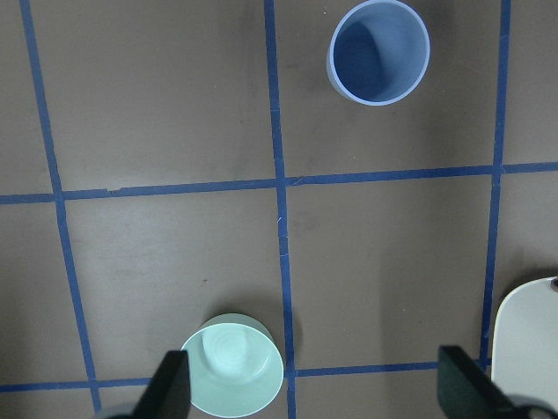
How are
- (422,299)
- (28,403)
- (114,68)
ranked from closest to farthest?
1. (114,68)
2. (422,299)
3. (28,403)

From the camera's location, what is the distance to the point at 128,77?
0.418m

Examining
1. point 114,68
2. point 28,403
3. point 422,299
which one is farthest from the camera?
point 28,403

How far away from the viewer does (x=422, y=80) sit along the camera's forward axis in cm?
41.9

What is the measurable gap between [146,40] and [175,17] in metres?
0.037

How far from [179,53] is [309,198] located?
20.0cm

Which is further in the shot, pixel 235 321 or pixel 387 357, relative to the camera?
pixel 387 357

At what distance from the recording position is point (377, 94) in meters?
0.390

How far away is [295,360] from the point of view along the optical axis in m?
0.497

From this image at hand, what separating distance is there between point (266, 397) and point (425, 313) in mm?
208

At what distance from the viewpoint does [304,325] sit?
1.592 ft

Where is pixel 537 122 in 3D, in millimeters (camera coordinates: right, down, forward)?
(273, -92, 429)

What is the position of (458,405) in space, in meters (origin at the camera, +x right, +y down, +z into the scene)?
(0.056, 0.061, 0.128)

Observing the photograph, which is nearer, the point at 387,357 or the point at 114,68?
the point at 114,68

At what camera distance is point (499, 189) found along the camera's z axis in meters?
0.446

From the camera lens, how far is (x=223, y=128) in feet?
1.412

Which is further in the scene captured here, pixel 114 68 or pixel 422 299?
pixel 422 299

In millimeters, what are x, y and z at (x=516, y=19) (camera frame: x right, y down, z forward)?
(237, -190, 405)

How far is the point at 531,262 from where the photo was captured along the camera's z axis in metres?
0.467

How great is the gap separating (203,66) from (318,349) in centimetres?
34.5

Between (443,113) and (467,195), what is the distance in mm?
94

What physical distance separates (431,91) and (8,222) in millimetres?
479

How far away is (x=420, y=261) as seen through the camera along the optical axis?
1.530 ft
